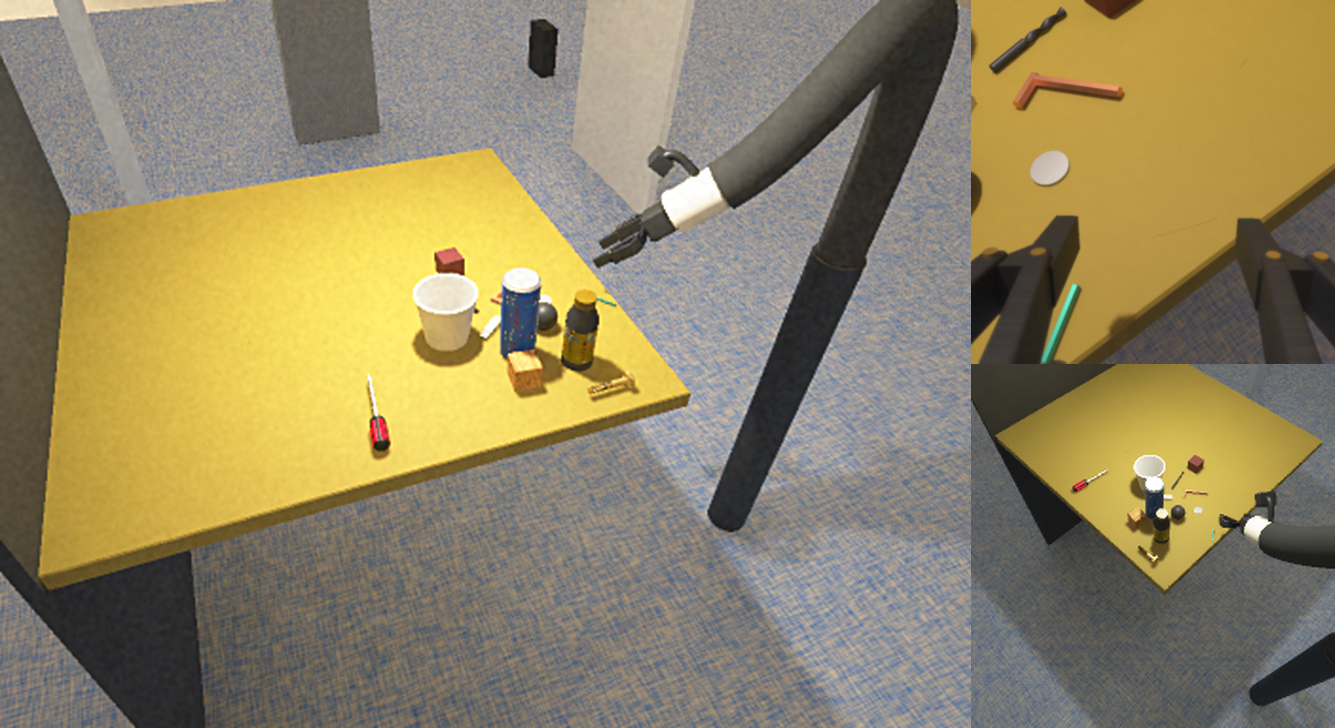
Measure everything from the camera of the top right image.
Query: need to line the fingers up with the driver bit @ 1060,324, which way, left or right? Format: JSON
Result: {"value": "left"}
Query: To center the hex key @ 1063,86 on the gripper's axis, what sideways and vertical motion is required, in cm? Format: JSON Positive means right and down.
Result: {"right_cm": -6.9, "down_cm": -4.5}
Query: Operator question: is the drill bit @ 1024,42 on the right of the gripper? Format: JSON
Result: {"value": false}
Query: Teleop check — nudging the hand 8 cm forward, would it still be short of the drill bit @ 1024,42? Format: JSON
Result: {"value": true}
